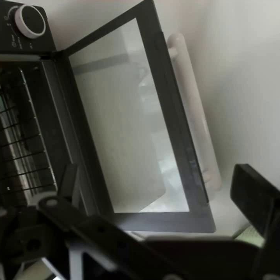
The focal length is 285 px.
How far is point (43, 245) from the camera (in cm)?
11.5
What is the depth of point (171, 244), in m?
0.10
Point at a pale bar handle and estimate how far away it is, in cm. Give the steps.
Position in the image: (195, 108)
Edge pixels: (174, 34), (216, 191)
Apparent size = sqrt((216 - 174)**2 + (191 - 34)**2) = 163 px
Real size ~ 20.2 cm
Distance = focal length * real size / apparent size = 285 * 20.2 / 163 = 35.3 cm
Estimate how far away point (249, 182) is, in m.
0.14
